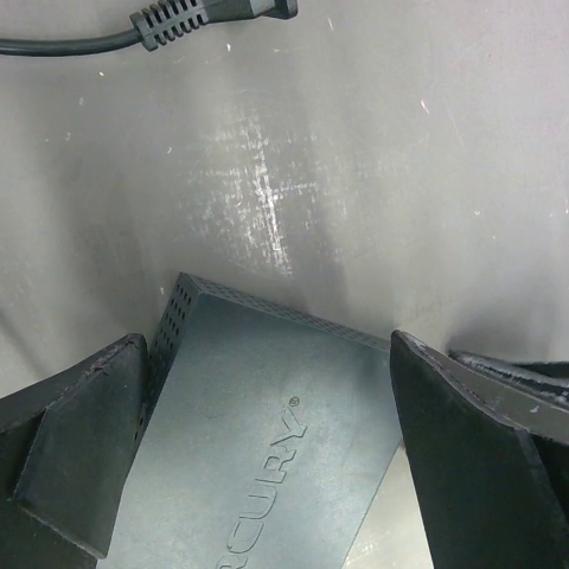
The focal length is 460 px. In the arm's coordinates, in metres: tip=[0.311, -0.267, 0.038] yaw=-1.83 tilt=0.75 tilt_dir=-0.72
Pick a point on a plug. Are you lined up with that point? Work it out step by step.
Plug: at (167, 20)
Going straight down, the gripper lands at: (267, 344)
Error right in the image ≈ -0.028 m
Error up in the image ≈ 0.093 m
Image right, in the arm's axes = (cos(yaw), sin(yaw)) = (cos(-1.83), sin(-1.83)) = (-0.256, -0.967)
Image up, in the arm's axes = (-sin(yaw), cos(yaw)) = (0.967, -0.256)
Move = error right × image right + error up × image up = -0.028 × (-0.256, -0.967) + 0.093 × (0.967, -0.256) = (0.097, 0.003) m
Target = tip + move = (0.311, -0.267) + (0.097, 0.003) = (0.408, -0.264) m
Length of the move = √(0.097² + 0.003²) = 0.097 m
Lined up (within 0.02 m)? 0.097 ≥ 0.02, so no
